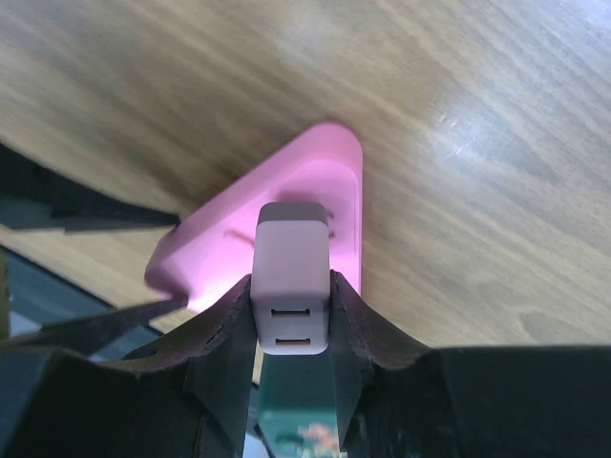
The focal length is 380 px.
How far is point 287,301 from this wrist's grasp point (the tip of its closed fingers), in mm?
29

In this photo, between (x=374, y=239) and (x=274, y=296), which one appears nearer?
(x=274, y=296)

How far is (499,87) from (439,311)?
0.14 meters

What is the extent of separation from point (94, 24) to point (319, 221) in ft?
0.45

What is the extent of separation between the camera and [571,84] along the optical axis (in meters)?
0.13

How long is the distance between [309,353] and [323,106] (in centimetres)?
10.2

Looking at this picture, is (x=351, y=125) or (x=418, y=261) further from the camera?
(x=418, y=261)

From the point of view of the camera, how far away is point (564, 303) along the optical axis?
0.20m

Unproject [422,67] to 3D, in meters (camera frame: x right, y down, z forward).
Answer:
(0.043, -0.062, 0.140)

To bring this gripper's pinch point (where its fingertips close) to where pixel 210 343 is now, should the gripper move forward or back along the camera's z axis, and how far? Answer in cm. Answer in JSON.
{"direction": "back", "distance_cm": 6.9}

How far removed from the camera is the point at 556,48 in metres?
0.12

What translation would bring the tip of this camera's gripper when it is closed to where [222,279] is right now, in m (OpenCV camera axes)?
(-0.038, 0.005, 0.045)

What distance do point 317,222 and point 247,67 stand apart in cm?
7.7

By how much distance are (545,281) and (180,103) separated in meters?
0.20

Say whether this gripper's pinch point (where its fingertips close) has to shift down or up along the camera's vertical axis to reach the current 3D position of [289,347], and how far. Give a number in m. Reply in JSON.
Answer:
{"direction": "down", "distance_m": 0.023}

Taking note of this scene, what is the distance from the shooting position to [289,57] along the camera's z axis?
15.2 centimetres

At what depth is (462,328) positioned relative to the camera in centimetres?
23.3

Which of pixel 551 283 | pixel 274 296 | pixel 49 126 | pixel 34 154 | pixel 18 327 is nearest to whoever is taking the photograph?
pixel 274 296

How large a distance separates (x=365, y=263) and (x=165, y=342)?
0.15 metres

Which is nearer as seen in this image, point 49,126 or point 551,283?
point 551,283

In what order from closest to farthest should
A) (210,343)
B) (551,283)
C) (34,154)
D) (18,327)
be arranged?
(210,343), (551,283), (34,154), (18,327)

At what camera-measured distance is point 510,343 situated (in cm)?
23.7

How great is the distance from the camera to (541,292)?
0.20 meters

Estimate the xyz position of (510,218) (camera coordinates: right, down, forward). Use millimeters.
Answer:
(93, -6, 172)

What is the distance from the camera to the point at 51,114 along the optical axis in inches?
8.34

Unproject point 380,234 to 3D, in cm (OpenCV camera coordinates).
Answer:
(3.9, 0.1, 20.1)

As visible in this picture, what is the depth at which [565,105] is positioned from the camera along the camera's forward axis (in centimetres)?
13.4
